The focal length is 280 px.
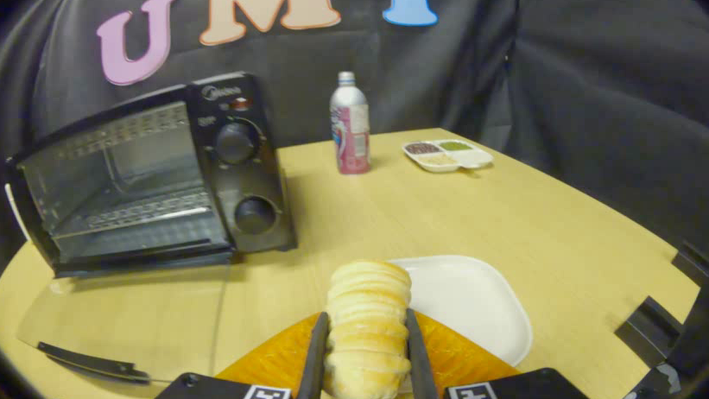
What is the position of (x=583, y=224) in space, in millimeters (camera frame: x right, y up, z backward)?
(305, -37, -286)

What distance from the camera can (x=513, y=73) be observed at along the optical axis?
735mm

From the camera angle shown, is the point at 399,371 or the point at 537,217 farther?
the point at 537,217

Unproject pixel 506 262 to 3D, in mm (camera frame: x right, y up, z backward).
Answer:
(155, -73, -253)

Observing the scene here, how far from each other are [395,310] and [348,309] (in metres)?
0.023

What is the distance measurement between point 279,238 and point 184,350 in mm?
159

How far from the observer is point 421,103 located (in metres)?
0.742

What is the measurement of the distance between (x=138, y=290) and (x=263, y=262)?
16.1cm

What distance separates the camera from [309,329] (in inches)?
4.82

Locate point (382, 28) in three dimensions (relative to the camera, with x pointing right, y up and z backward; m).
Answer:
(0.067, 0.512, -0.609)

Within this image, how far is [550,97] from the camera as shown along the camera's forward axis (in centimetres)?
64.3

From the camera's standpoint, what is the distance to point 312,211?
0.391 m

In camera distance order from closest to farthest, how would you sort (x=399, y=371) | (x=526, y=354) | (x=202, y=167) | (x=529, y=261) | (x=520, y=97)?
(x=399, y=371), (x=526, y=354), (x=202, y=167), (x=529, y=261), (x=520, y=97)

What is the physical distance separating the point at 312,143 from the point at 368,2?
0.476 meters

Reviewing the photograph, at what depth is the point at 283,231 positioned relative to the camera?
27.5cm

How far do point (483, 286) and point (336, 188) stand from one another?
0.969 feet

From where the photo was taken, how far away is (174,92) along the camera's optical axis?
18.4cm

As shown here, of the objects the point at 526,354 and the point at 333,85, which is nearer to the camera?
the point at 526,354

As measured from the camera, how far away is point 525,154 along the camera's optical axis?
796 millimetres

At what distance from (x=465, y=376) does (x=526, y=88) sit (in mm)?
941

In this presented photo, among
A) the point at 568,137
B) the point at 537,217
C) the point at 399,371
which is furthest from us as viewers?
the point at 568,137

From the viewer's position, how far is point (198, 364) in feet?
0.530

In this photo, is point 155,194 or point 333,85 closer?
point 155,194
